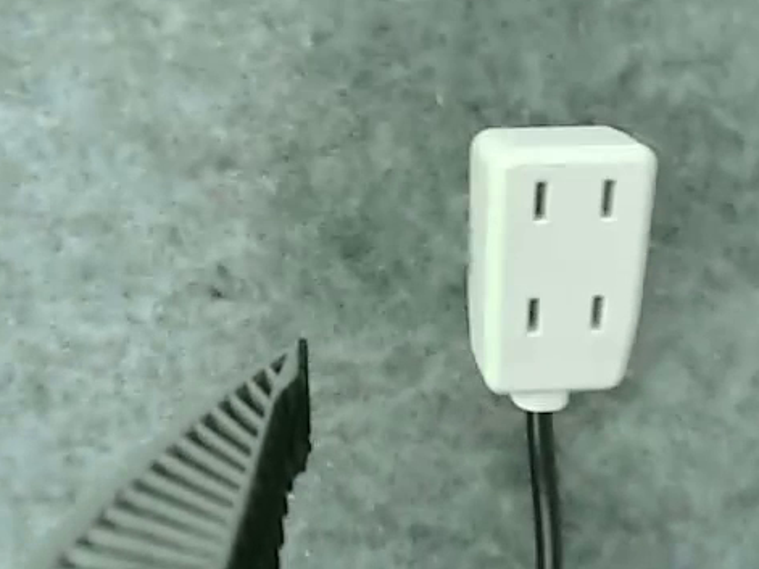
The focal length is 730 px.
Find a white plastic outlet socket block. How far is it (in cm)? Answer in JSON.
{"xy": [563, 194], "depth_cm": 11.7}
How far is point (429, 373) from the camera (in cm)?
14.1
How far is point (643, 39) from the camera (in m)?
0.131
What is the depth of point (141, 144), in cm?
12.9
